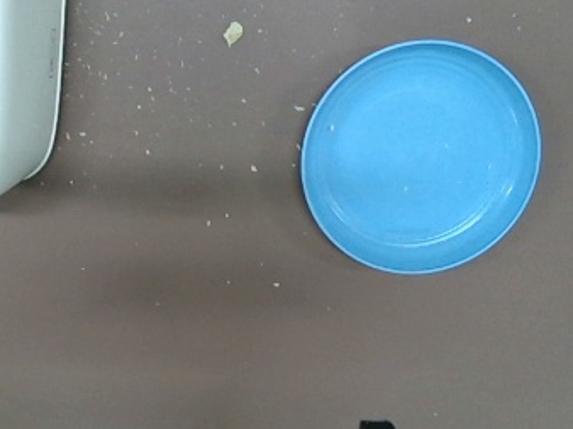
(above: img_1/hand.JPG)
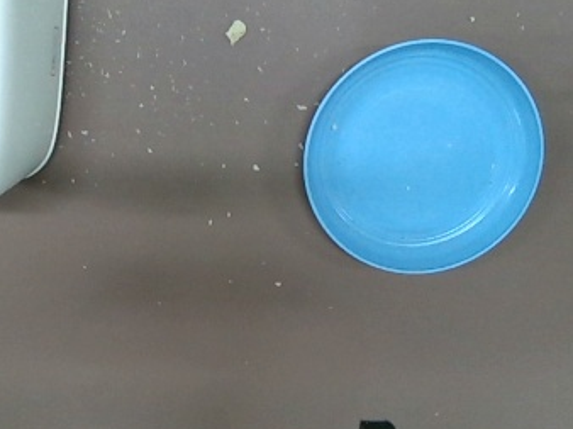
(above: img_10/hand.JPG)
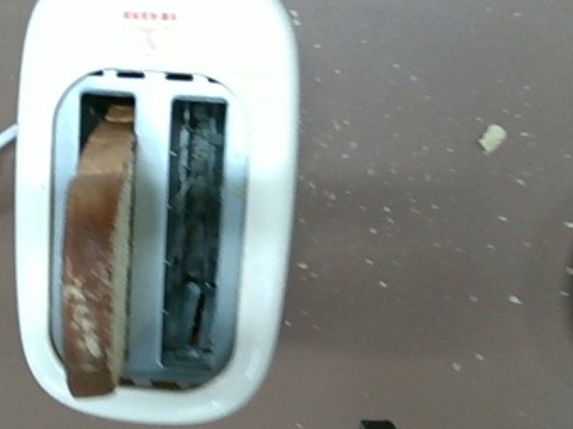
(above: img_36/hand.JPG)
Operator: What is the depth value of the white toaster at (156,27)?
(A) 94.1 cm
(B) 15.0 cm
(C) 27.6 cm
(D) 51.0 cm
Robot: C
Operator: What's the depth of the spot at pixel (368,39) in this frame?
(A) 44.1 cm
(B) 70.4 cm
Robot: A
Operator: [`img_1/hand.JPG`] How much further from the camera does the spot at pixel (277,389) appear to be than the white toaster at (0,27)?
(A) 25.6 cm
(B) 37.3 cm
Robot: A
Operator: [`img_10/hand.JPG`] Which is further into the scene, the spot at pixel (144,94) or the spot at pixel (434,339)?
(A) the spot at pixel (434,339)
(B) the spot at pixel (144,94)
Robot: A
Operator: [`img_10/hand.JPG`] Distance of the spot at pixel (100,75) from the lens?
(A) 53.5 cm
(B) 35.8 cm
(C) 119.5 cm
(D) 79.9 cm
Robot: A
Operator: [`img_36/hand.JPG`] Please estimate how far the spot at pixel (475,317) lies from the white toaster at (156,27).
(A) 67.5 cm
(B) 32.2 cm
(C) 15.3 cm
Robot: B
